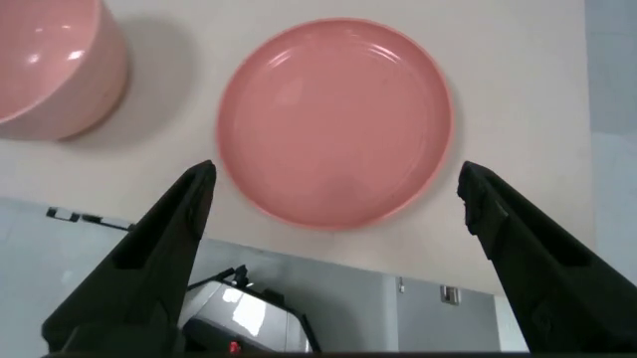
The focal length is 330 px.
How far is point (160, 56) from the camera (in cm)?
30.8
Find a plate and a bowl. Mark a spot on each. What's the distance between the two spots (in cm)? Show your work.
Plate: at (334, 118), depth ≈ 26.3 cm
Bowl: at (63, 44), depth ≈ 29.8 cm
Difference in the image plane ≈ 25.9 cm
Depth difference = 29.8 - 26.3 = 3.5 cm
Total distance = √(difference in the image plane² + depth difference²) = √(25.9² + 3.5²) = 26.1 cm
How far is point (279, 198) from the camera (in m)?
0.242
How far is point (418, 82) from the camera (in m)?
0.244
